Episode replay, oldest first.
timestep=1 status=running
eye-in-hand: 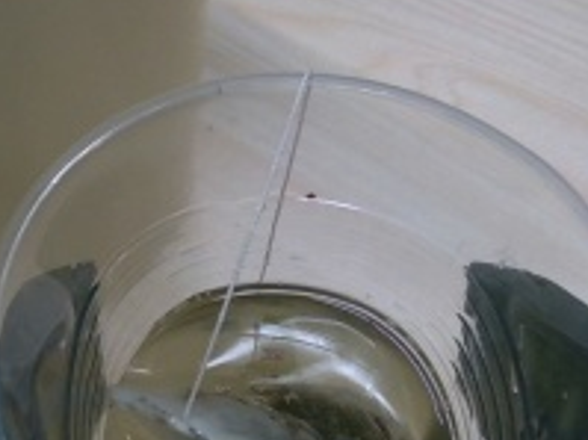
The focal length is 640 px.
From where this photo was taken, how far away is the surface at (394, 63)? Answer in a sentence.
From where the picture was taken, the surface at (394, 63) is about 9.4 inches away.

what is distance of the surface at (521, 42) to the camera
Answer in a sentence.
Seen from the camera, the surface at (521, 42) lies at a depth of 10.0 inches.

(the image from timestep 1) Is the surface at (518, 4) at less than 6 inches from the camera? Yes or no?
no

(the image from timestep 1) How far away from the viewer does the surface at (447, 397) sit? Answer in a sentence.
From the lens, the surface at (447, 397) is about 5.3 inches away.

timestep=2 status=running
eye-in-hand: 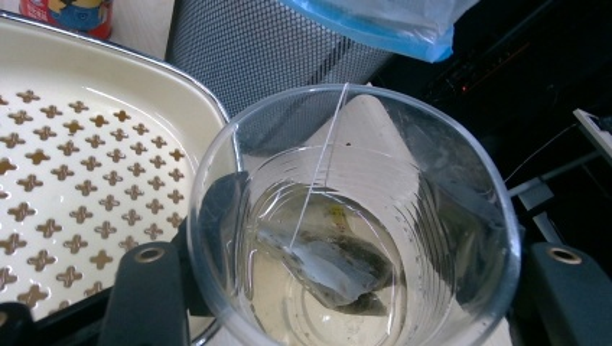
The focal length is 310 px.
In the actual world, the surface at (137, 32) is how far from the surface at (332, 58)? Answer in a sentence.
Measured point to point, the surface at (137, 32) and the surface at (332, 58) are 9.3 inches apart.

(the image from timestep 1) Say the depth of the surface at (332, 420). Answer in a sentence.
The scene depth at the surface at (332, 420) is 5.4 inches.

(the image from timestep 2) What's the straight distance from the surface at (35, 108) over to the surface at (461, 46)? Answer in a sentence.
Measured in 3D, the distance from the surface at (35, 108) to the surface at (461, 46) is 75.1 inches.

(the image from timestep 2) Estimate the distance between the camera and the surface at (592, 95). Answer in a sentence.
Looking through the camera, the surface at (592, 95) is about 55.4 inches away.

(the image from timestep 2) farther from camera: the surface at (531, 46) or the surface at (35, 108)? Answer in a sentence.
Out of the surface at (531, 46) and the surface at (35, 108), the one further from the camera is the surface at (531, 46).

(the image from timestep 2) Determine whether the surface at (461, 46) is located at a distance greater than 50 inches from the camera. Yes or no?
yes

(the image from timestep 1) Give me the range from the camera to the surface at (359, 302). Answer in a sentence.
The depth of the surface at (359, 302) is 5.8 inches.

